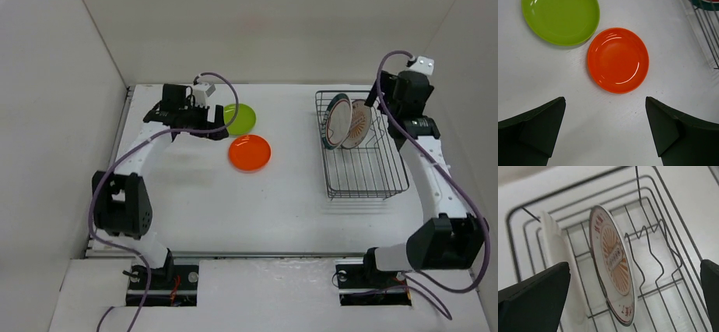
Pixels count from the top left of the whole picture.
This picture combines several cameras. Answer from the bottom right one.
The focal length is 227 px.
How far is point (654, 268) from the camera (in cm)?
41.6
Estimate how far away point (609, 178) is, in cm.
48.1
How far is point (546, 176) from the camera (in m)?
0.496
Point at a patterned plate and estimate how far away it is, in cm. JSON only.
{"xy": [611, 263], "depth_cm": 35.3}
